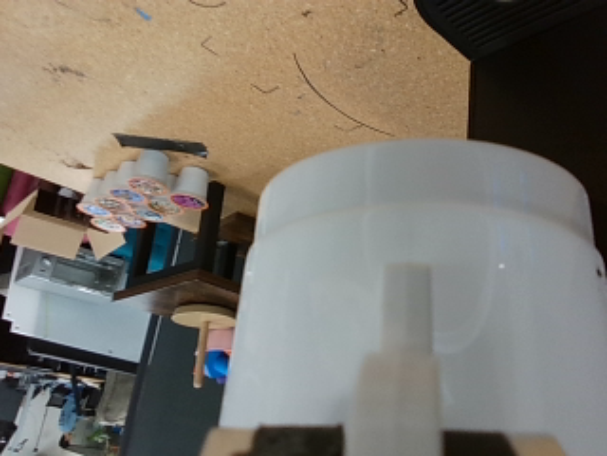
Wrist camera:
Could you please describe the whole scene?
A large, smooth white container fills much of the foreground, close to the camera. Behind it is a speckled tan surface with a cluster of small pods with printed lids, and a black ridged object sits at the top right corner. The background is a cluttered room with a cardboard box and a wooden stand, and the view appears tilted or upside down.
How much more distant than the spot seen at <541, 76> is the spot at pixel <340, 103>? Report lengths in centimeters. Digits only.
18.3
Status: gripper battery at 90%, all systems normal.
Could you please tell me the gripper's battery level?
90%
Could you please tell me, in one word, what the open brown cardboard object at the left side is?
Box
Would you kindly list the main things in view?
White container, coffee pods, cardboard box, wooden stand, black ridged object
